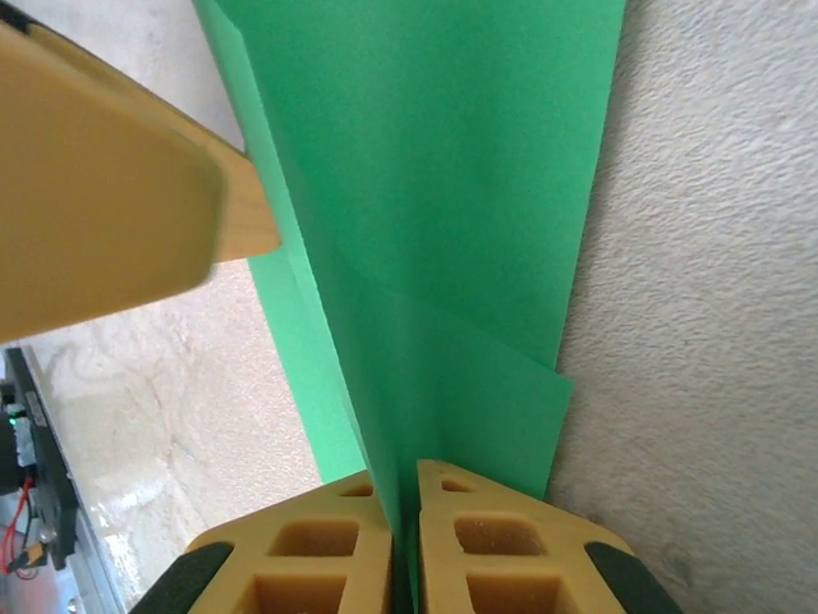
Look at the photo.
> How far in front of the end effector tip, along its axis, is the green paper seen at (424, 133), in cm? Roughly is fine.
2 cm
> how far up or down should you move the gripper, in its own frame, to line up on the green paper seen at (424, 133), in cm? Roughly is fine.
up: 6 cm
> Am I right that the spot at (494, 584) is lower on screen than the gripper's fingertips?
yes
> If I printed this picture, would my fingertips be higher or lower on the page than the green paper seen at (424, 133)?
lower
